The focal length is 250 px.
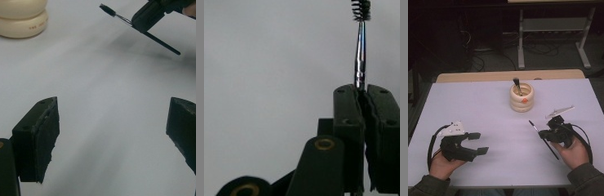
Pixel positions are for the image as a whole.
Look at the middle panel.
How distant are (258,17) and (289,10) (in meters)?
0.027

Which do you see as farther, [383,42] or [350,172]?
[383,42]

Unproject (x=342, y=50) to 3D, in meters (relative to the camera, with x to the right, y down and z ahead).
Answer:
(0.030, -0.035, 0.179)

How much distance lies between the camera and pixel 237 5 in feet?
0.736

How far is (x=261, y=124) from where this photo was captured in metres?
0.181

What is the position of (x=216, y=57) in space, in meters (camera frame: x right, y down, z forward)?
(-0.069, -0.034, 0.213)

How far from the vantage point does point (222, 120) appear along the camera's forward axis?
0.192m

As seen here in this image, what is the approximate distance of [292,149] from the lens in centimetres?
16.8

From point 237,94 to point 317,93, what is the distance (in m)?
0.063

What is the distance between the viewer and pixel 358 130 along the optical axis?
74 mm

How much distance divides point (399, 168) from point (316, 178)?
0.029 m

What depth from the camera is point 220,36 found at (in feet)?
0.717

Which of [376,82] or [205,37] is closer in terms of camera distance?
[376,82]

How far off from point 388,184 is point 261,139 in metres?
0.117

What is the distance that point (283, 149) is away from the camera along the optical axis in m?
0.170

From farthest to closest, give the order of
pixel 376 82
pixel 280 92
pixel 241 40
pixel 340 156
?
pixel 241 40 > pixel 280 92 > pixel 376 82 > pixel 340 156

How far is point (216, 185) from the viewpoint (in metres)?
0.178

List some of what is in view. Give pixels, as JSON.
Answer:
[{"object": "brush", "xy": [359, 35]}]
